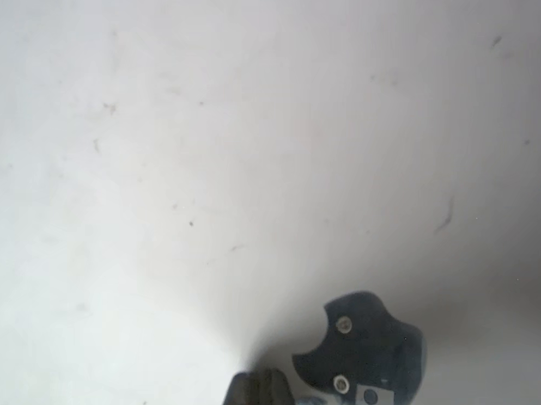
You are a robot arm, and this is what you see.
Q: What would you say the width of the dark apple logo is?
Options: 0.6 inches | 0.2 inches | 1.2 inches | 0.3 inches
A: 1.2 inches
